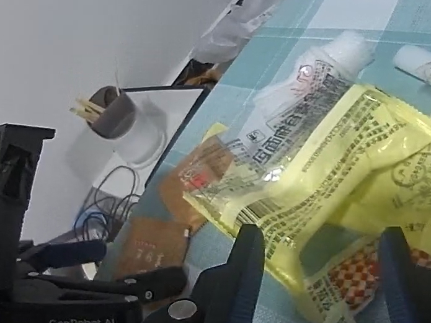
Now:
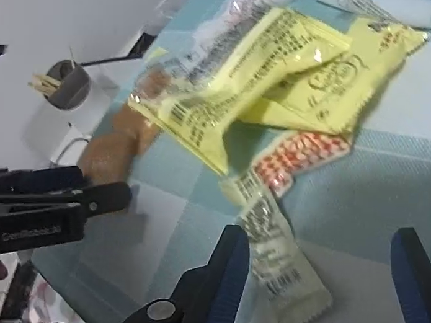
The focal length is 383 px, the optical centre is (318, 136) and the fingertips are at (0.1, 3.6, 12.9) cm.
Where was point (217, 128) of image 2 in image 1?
[293, 243]
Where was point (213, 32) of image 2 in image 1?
[279, 104]
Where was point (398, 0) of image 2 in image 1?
out of view
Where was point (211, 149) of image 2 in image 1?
[284, 264]
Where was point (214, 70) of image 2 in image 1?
[283, 158]
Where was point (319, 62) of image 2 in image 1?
[406, 155]
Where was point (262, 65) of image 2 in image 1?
[341, 158]
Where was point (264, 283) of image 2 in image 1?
out of view
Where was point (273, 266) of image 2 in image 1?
out of view
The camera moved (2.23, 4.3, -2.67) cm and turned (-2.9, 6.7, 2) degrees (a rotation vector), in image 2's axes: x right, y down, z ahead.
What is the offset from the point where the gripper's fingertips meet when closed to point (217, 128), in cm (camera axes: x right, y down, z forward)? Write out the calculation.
Match in image 1: (293, 243)
Lens distortion: small
Without the rotation = (293, 243) rotated by (2.9, -6.7, -2) degrees = (252, 225)
Parallax in y = 225 − 128 = 97 px
Pixels from centre = 225 − 136 = 89 px
Depth = (focal length × move down − pixels from centre × move ahead) ÷ parallax = (383 × 4.3 − 89 × (-2.67)) ÷ 97 = (1646.9 − (-237.63)) ÷ 97 = 1884.53 ÷ 97 = 19.4 cm
Right of the camera ≈ -5.3 cm
Down from the camera ≈ -0.4 cm
Offset = (right, down, depth) − fingertips = (-5.3, -0.4, 19.4) − (0.1, 3.6, 12.9) = (-5.4, -4.0, 6.5) cm
Would closing now pinch that exact spot? no
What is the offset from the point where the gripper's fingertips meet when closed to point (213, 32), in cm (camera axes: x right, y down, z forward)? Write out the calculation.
Match in image 1: (279, 104)
Lens distortion: too large to triangulate
Depth ≈ 26.8 cm
Right of the camera ≈ -7.8 cm
Down from the camera ≈ -7.7 cm
Offset = (right, down, depth) − fingertips = (-7.8, -7.7, 26.8) − (0.1, 3.6, 12.9) = (-7.9, -11.3, 13.9) cm
Would closing now pinch that exact spot? no
